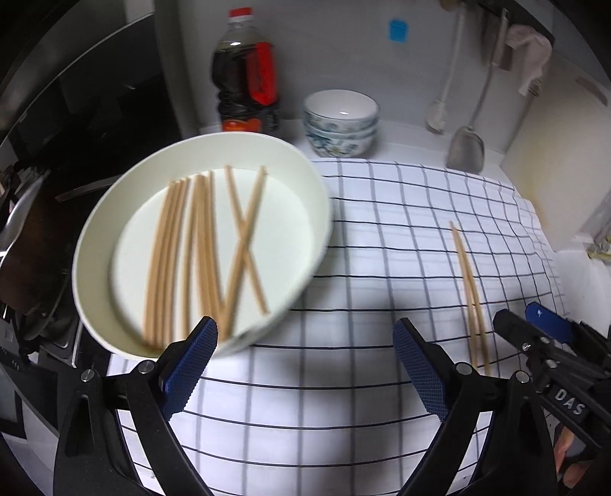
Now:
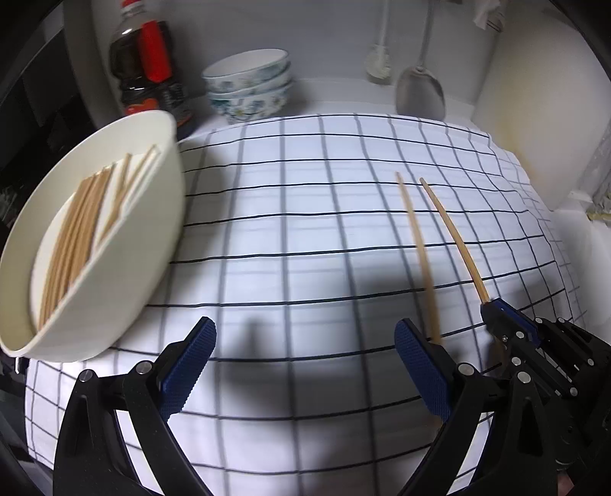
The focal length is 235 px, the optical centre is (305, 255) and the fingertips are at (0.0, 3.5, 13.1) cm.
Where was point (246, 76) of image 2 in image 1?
[349, 124]
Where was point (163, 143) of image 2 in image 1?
[273, 167]
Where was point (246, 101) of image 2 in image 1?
[344, 143]
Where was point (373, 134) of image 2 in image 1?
[434, 185]
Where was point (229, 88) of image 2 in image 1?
[332, 129]
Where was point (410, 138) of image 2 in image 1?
[459, 190]
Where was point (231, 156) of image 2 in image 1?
[334, 190]
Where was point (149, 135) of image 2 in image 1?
[257, 155]
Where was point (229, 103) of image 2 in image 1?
[330, 141]
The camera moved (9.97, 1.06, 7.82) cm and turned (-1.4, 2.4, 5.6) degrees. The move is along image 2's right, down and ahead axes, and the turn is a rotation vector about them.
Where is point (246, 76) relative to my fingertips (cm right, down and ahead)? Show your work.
Match in image 1: (349, 124)
Lens distortion: too large to triangulate
Estimated depth ≈ 20.5 cm
Right of the camera ≈ -6.8 cm
Down from the camera ≈ -20.4 cm
From the fingertips = (right, down, depth) − fingertips = (-6.8, -20.4, 20.5) − (0.0, 3.5, 13.1) = (-6.8, -23.9, 7.4) cm
Would closing now pinch that exact spot? no
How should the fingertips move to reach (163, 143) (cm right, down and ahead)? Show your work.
Match in image 1: (273, 167)
Lens distortion: too large to triangulate
Estimated depth ≈ 20.5 cm
Right of the camera ≈ -15.8 cm
Down from the camera ≈ -12.5 cm
From the fingertips = (right, down, depth) − fingertips = (-15.8, -12.5, 20.5) − (0.0, 3.5, 13.1) = (-15.8, -16.0, 7.4) cm
Would closing now pinch that exact spot? no
